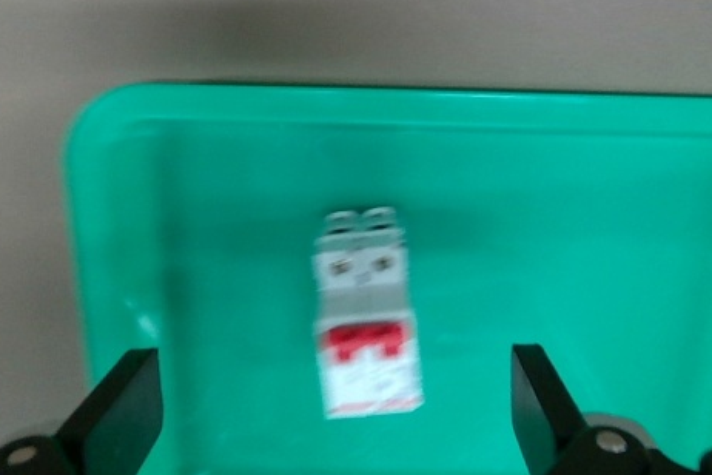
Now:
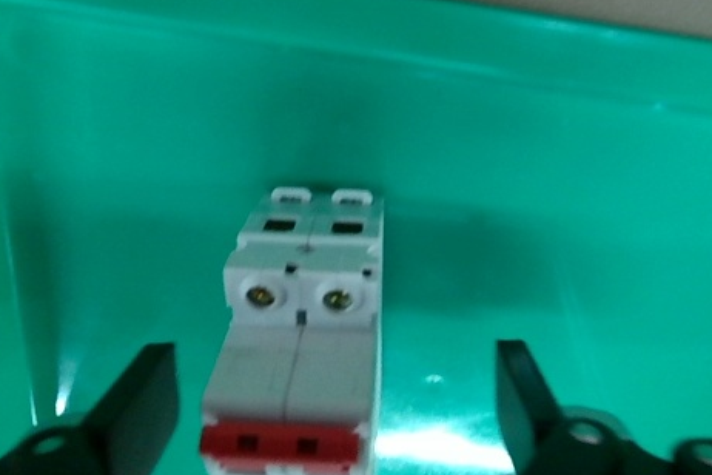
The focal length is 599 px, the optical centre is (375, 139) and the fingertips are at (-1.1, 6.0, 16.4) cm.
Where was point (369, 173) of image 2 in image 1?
[388, 196]
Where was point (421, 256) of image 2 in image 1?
[429, 236]
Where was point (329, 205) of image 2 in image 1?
[366, 218]
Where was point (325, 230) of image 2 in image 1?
[369, 229]
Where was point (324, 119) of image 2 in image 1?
[357, 166]
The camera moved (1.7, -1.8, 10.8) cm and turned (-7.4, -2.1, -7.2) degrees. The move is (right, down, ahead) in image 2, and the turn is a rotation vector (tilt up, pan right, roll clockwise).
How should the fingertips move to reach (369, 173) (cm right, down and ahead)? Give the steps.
Same point in image 1: (388, 196)
Lens distortion: small
Corrected for the turn = (388, 196) rotated by (7.4, 2.1, 7.2) degrees = (407, 121)
Disparity in y = 121 − 173 = -52 px
Pixels from centre = 121 − 139 = -18 px
Depth = (focal length × move down − pixels from centre × move ahead) / disparity = (599 × (-1.8) − (-18) × 10.8) / (-52) = (-1078.2 − (-194.4)) / (-52) = -883.8 / (-52) = 17.0 cm
Right of the camera = (x − centre x) × depth / focal length = (369 − 375) × 17.0 / 599 = -0.2 cm
Down from the camera = (y − centre y) × depth / focal length = (173 − 139) × 17.0 / 599 = 1.0 cm
Offset = (right, down, depth) − fingertips = (-0.2, 1.0, 17.0) − (-1.1, 6.0, 16.4) = (0.9, -5.0, 0.6) cm
Between the fingers? no
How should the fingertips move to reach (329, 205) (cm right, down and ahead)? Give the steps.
Same point in image 1: (366, 218)
Lens distortion: small
Corrected for the turn = (366, 218) rotated by (7.4, 2.1, 7.2) degrees = (383, 140)
Disparity in y = 140 − 205 = -65 px
Pixels from centre = 140 − 139 = 1 px
Depth = (focal length × move down − pixels from centre × move ahead) / disparity = (599 × (-1.8) − 1 × 10.8) / (-65) = (-1078.2 − 10.8) / (-65) = -1089 / (-65) = 16.8 cm
Right of the camera = (x − centre x) × depth / focal length = (329 − 375) × 16.8 / 599 = -1.3 cm
Down from the camera = (y − centre y) × depth / focal length = (205 − 139) × 16.8 / 599 = 1.9 cm
Offset = (right, down, depth) − fingertips = (-1.3, 1.9, 16.8) − (-1.1, 6.0, 16.4) = (-0.2, -4.1, 0.4) cm
Between the fingers? no
